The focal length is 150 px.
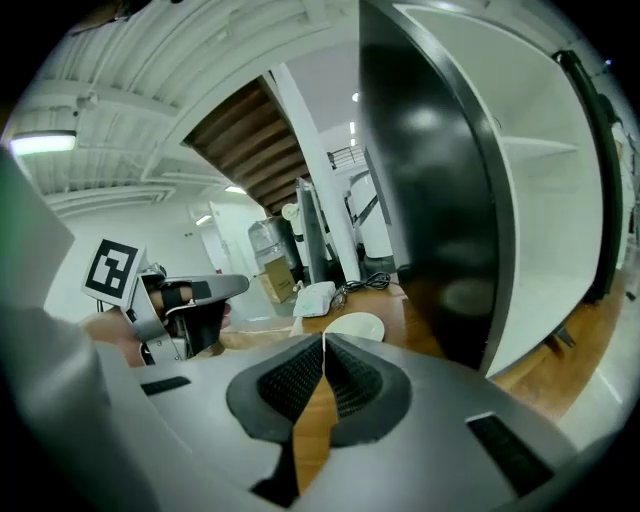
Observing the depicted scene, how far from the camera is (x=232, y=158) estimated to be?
2248 mm

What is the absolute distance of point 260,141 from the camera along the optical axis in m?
2.09

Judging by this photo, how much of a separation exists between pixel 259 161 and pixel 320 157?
1876mm

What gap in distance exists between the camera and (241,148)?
85.33 inches

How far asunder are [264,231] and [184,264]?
2.34 meters

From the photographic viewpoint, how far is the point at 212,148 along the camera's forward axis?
1.97m

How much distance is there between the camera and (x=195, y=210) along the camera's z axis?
3284 millimetres

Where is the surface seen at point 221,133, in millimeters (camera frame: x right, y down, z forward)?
(-1626, -2066, 1832)

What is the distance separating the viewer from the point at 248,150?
219.3cm

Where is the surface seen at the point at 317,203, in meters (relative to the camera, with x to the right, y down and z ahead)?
(-0.014, -0.447, 1.214)

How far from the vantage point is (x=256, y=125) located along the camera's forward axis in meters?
1.88

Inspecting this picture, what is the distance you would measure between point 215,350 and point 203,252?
2.59 metres

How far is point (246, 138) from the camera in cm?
209.0

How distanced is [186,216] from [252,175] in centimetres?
210.1

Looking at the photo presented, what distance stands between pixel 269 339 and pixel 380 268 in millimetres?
1576

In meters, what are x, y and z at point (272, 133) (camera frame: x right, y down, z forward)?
(-0.762, -2.028, 2.009)

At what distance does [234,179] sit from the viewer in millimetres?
2638
